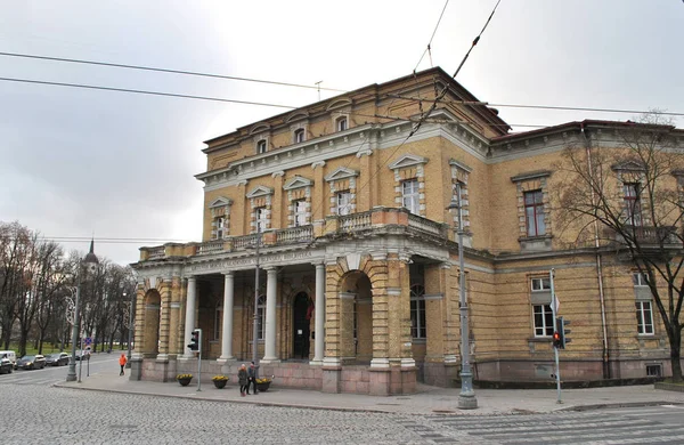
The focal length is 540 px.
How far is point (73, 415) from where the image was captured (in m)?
18.3

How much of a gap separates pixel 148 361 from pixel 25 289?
3829cm

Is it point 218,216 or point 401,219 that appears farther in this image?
point 218,216

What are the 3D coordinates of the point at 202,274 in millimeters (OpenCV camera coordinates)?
(-8676, 3223, 33781)

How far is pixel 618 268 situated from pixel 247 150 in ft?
80.6

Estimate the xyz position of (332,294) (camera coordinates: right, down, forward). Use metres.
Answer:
(-0.46, 3.43, 25.78)

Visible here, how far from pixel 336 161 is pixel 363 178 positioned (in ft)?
8.03

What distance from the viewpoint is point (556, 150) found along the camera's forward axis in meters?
30.9

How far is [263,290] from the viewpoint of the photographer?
34.3 metres

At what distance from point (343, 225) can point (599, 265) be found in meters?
14.1

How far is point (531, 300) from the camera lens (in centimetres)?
3058

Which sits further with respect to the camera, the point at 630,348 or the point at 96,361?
the point at 96,361

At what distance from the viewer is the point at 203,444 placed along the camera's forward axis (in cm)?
1224

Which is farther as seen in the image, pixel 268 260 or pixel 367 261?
pixel 268 260

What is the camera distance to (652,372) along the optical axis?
92.1ft

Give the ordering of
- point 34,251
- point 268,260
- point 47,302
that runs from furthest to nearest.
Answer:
point 47,302 → point 34,251 → point 268,260

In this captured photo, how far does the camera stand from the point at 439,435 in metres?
13.6

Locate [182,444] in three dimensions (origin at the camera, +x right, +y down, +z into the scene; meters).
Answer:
(-3.60, 5.02, 12.30)

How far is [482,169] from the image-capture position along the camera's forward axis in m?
32.6

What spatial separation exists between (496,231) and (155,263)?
21717 mm

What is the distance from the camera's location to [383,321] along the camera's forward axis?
942 inches

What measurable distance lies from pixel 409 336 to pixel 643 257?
11087 millimetres

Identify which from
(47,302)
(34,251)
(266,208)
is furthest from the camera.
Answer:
(47,302)
